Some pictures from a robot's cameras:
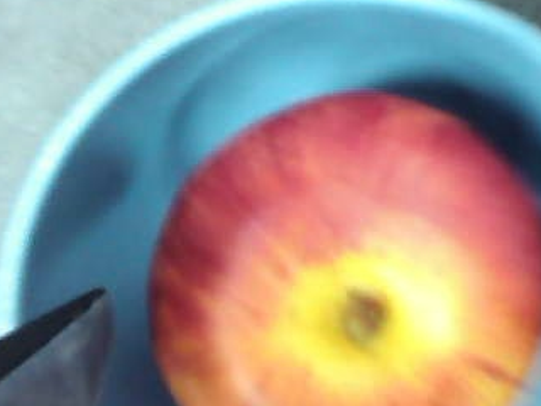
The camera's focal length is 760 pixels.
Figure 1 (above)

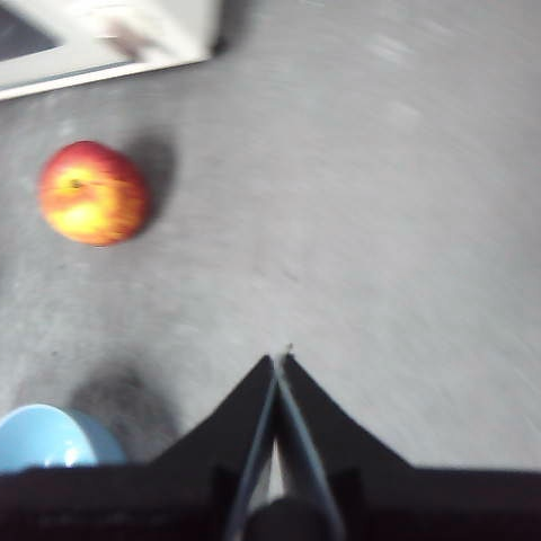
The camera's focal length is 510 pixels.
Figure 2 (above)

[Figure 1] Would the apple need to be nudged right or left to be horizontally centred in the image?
Left.
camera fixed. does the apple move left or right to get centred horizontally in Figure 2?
Right.
